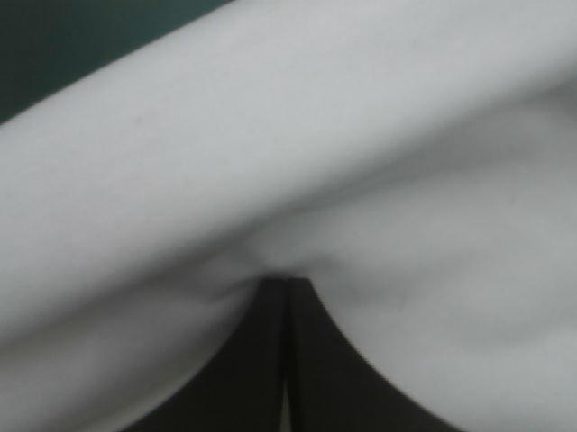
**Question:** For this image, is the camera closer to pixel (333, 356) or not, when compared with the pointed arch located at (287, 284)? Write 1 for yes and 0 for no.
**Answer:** 1

